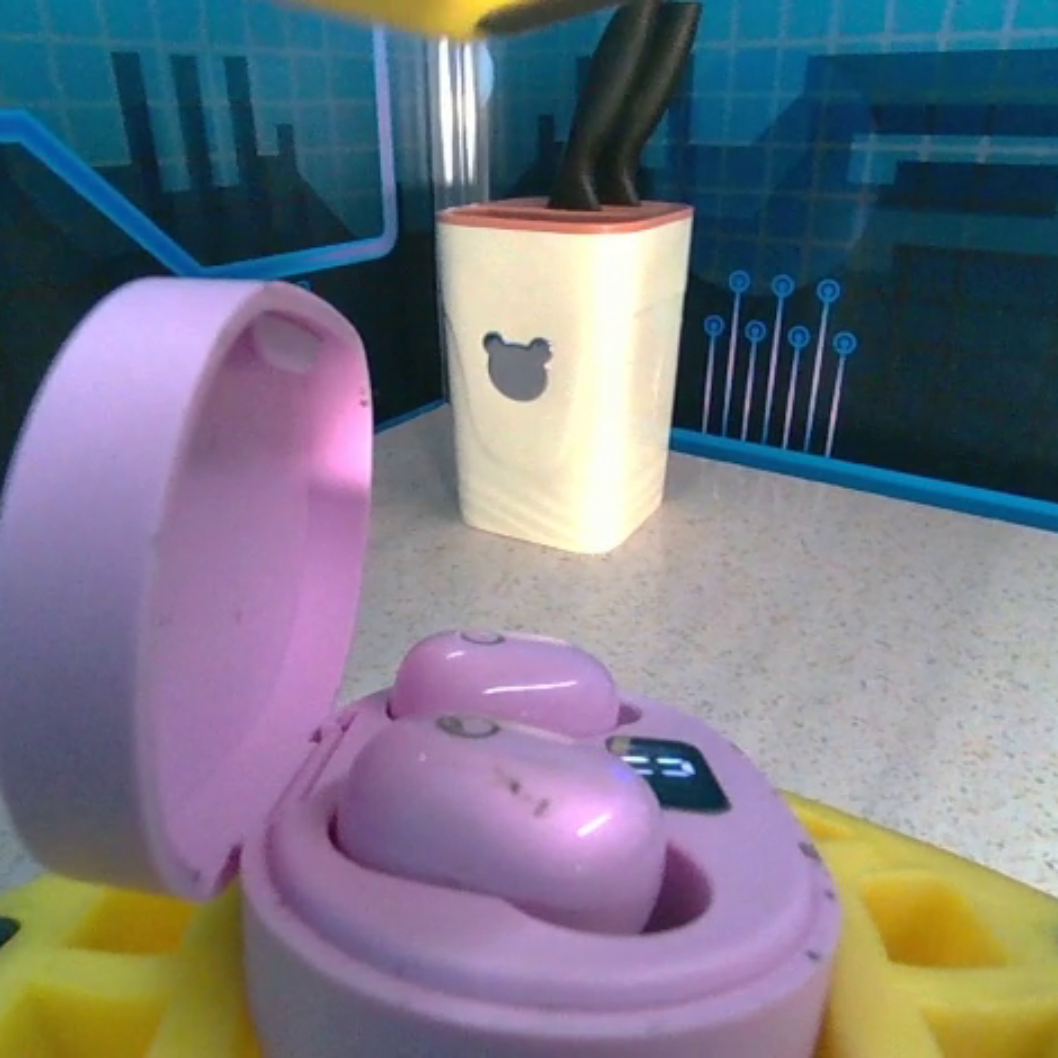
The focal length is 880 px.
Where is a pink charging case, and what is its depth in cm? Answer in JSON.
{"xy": [131, 741], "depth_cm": 4.4}
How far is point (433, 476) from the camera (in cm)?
68.1
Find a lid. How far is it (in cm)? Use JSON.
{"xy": [136, 455], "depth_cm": 4.4}
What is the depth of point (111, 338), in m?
0.05
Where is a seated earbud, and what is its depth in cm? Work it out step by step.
Pixel: (532, 820)
Opposite edges: (351, 766), (664, 859)
Size in pixels = √((664 - 351)² + (859 - 766)²) = 327 px
True size ≈ 2.3 cm
Depth = focal length × true size / size in pixels = 880 × 2.3 / 327 = 6.2 cm
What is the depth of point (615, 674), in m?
0.44
